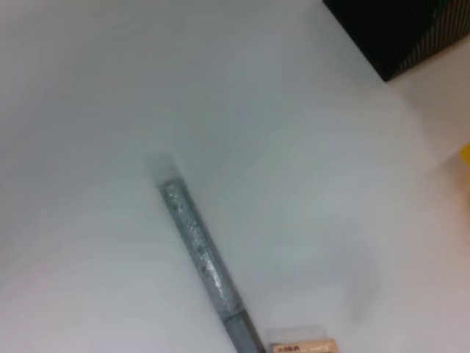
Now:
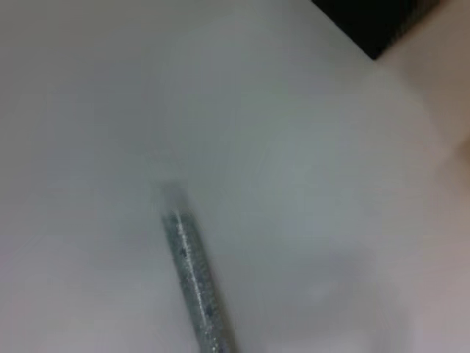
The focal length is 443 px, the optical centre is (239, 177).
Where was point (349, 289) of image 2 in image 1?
[331, 256]
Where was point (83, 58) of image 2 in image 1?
[152, 43]
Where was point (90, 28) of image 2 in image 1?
[162, 21]
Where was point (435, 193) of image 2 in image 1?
[416, 193]
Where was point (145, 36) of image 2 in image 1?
[202, 33]
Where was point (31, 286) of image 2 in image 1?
[82, 206]
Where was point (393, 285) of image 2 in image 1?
[368, 260]
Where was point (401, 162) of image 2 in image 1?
[391, 164]
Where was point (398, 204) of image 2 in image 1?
[383, 196]
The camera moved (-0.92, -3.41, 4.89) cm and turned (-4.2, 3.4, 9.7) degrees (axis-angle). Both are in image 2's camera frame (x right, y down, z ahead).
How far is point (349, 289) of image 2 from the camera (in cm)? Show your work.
Match in image 1: (331, 256)
Lens distortion: small
Without the rotation = (331, 256) rotated by (4.2, -3.4, -9.7) degrees = (312, 208)
Parallax in y = 208 - 289 = -81 px
Pixels from centre = 208 - 177 = 31 px
Depth = (focal length · move down - pixels from centre · move ahead) / parallax = (443 · (-3.41) - 31 · 4.89) / (-81) = (-1510.63 - 151.59) / (-81) = -1662.22 / (-81) = 20.5 cm
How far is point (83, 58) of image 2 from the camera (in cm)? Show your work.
Match in image 1: (152, 43)
Lens distortion: small
Without the rotation = (152, 43) rotated by (4.2, -3.4, -9.7) degrees = (97, 24)
Parallax in y = 24 - 58 = -34 px
Pixels from centre = 24 - 177 = -153 px
Depth = (focal length · move down - pixels from centre · move ahead) / parallax = (443 · (-3.41) - (-153) · 4.89) / (-34) = (-1510.63 - (-748.17)) / (-34) = -762.46 / (-34) = 22.4 cm
